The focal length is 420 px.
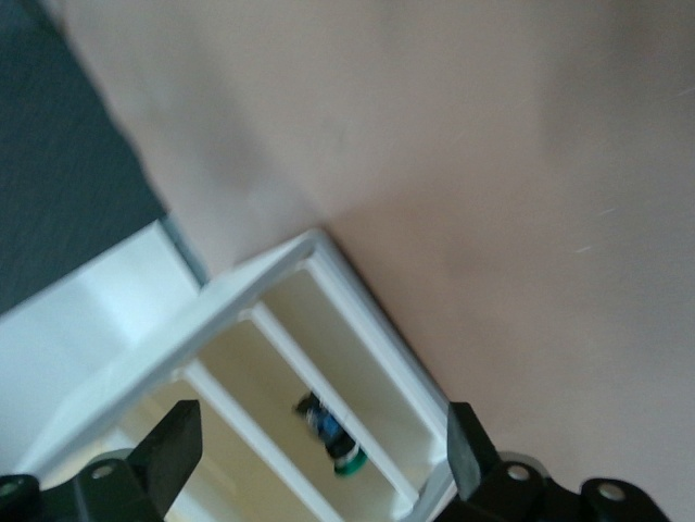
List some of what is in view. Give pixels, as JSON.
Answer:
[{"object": "drawer fronts", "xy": [326, 407]}, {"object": "button", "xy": [339, 444]}]

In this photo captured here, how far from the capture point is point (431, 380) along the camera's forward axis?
16.72 inches

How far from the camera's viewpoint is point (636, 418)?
10.10 inches

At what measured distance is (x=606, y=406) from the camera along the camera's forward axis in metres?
0.269

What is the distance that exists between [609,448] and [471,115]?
9.89 inches

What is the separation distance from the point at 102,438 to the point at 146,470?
0.700 feet

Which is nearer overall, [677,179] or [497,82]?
[677,179]

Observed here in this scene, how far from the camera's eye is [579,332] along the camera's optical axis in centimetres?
24.7

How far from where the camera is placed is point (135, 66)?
45.5 cm

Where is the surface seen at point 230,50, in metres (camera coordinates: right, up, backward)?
(-0.091, 0.162, -0.315)

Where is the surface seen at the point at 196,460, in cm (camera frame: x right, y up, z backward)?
(-5.4, -6.8, -14.7)

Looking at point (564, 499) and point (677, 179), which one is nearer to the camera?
point (564, 499)

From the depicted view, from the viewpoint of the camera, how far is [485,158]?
218mm

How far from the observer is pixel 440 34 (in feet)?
0.635

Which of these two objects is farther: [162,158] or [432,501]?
[162,158]

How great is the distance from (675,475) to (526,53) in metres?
0.272

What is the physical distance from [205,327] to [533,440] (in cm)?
28.9

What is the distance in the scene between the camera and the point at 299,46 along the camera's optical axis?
263 millimetres
